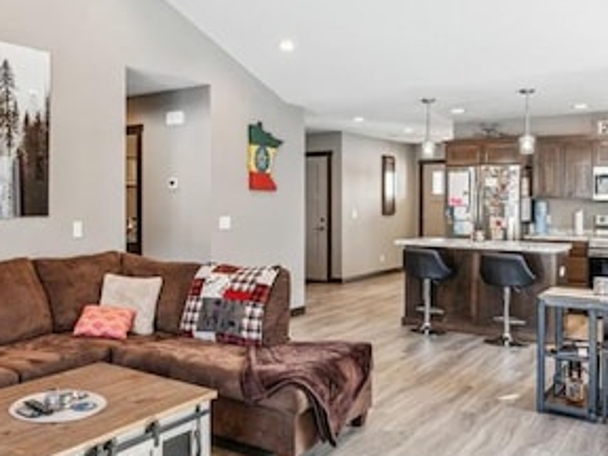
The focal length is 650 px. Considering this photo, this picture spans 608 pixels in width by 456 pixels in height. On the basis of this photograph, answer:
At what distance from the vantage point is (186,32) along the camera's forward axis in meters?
5.68

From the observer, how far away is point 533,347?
21.0 feet

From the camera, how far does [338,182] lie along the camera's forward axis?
1021 centimetres

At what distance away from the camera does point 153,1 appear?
5.29 metres

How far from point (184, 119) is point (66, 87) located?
1733 mm

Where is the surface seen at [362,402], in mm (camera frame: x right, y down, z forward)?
(304, 996, 3917)

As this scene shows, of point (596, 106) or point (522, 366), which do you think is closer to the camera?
point (522, 366)

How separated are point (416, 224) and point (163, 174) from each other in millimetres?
7619

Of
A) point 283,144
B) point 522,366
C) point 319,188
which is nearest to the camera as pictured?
point 522,366

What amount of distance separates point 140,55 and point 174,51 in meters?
0.42

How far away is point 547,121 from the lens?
9.29 meters

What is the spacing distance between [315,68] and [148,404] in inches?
173

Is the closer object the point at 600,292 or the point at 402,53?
the point at 600,292

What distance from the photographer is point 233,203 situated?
20.9 feet

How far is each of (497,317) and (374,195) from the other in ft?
15.8

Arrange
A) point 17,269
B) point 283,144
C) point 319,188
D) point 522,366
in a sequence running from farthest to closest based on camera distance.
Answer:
point 319,188, point 283,144, point 522,366, point 17,269

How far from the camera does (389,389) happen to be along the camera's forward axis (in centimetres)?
488

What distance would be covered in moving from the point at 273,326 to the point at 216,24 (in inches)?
119

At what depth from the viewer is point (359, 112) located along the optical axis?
8261 mm

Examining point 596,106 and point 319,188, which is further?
point 319,188

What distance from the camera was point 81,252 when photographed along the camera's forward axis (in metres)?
4.79

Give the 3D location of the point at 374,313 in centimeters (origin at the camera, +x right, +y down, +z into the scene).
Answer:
(77, 98, 789)

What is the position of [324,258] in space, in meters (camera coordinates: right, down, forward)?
(0.25, 0.46, 10.40)
